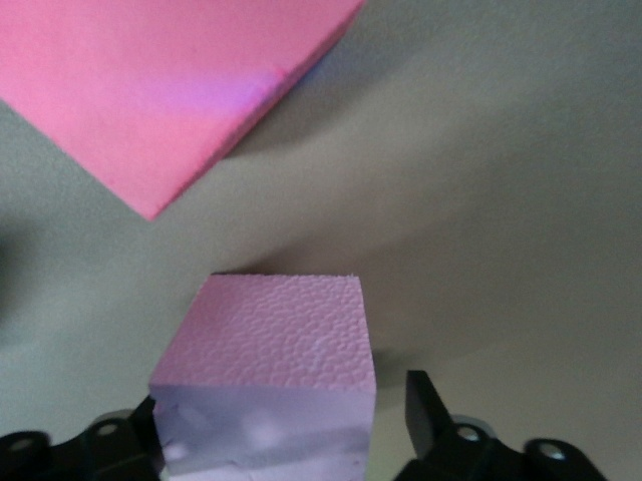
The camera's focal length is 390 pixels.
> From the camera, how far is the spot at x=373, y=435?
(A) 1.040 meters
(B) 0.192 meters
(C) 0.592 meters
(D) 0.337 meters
(B) 0.192 meters
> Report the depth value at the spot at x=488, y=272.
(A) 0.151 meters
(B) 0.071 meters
(A) 0.151 meters
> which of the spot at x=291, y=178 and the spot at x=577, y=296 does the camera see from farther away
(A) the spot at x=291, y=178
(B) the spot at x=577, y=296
(B) the spot at x=577, y=296
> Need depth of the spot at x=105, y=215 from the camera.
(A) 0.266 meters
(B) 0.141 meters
(B) 0.141 meters
